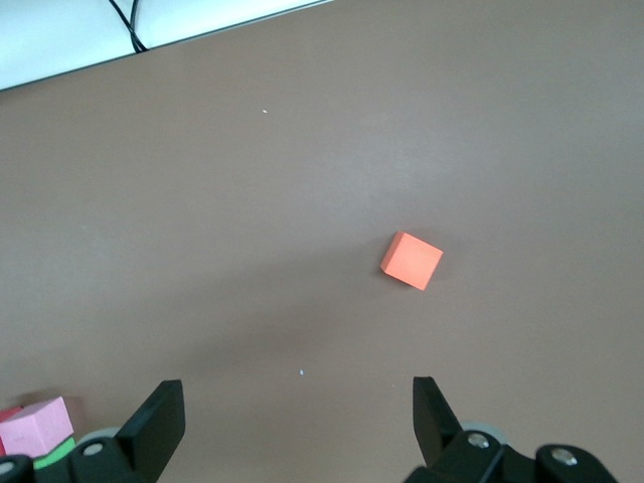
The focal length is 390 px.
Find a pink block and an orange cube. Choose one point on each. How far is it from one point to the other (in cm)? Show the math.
Pink block: pixel (41, 427), depth ≈ 57.6 cm
Orange cube: pixel (410, 261), depth ≈ 53.8 cm
Gap in the image plane ≈ 59.5 cm
Depth gap = 57.6 − 53.8 = 3.8 cm
Total distance = √(gap in the image plane² + depth gap²) = √(59.5² + 3.8²) = 59.6 cm
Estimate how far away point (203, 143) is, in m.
0.59
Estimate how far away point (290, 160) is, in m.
0.59
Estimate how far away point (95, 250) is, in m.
0.61
